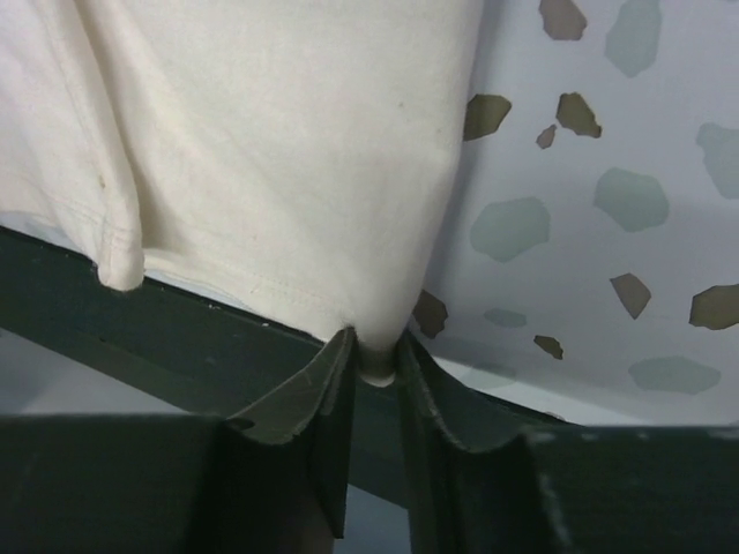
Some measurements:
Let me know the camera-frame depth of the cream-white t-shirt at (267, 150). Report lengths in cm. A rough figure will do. 11
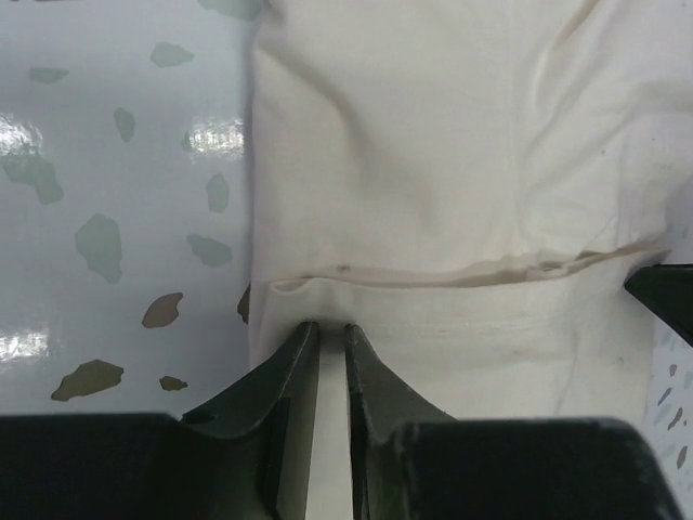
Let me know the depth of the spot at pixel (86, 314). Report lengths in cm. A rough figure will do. 12
